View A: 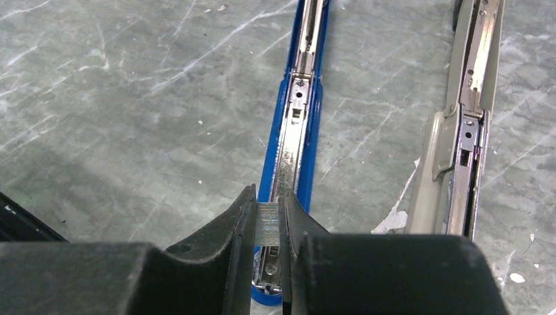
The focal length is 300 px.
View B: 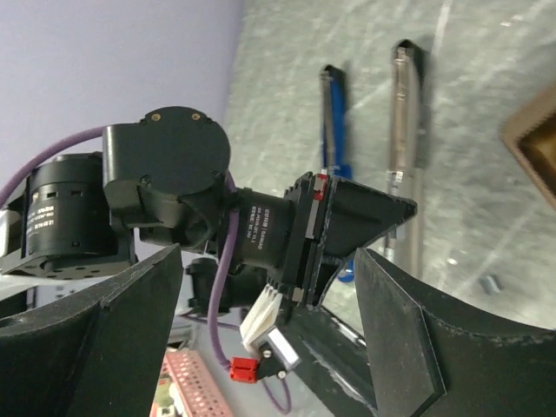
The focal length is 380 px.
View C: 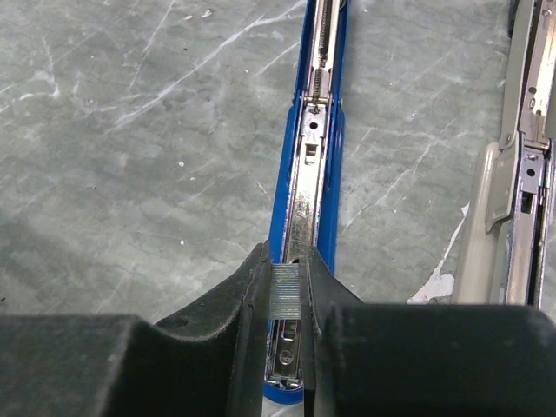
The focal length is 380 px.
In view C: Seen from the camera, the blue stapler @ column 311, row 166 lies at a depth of 0.180 m.
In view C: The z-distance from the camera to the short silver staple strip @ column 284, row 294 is 0.143 m.
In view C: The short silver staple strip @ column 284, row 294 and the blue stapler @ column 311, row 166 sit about 0.066 m from each other.
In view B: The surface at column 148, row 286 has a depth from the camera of 0.112 m.
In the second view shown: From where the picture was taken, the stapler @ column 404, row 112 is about 0.399 m away.
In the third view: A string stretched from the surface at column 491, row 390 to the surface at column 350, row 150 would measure 0.188 m.
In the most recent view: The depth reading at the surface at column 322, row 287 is 0.097 m.
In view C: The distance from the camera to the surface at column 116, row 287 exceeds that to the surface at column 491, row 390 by 0.174 m.
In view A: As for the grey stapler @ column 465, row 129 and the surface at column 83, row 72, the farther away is the surface at column 83, row 72.
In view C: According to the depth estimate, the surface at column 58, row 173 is 0.223 m from the camera.
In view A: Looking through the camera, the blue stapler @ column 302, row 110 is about 0.189 m away.
